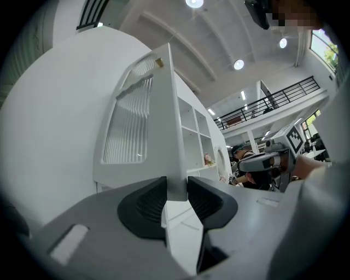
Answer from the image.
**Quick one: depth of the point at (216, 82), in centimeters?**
391.1 cm

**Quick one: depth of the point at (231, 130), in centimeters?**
355.1 cm

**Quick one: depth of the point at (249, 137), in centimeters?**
296.0 cm

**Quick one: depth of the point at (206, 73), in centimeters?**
366.7 cm

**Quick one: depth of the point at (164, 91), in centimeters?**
14.0 cm

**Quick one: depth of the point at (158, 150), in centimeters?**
11.8 cm

